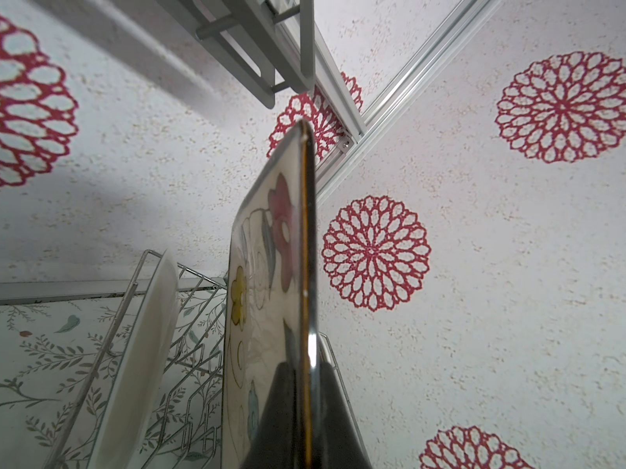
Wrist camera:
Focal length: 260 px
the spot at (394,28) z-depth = 408 mm
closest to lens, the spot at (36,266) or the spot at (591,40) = the spot at (36,266)
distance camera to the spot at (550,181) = 410 mm
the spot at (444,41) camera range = 476 mm
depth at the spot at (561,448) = 376 mm
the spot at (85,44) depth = 213 mm
